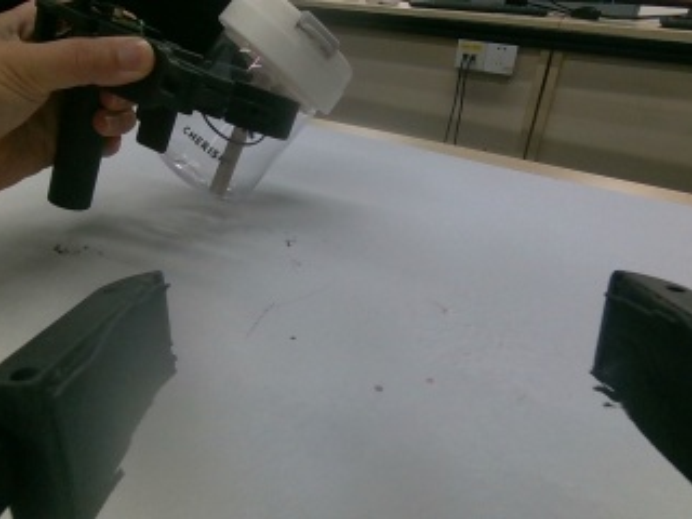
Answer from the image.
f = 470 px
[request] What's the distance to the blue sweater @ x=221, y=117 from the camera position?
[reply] no blue sweater visible
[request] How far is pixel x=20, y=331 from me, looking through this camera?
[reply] 20.6cm
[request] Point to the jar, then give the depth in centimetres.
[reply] x=245, y=137, 26.6cm
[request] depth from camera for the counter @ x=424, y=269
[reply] 26.9cm
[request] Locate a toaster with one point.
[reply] not in frame
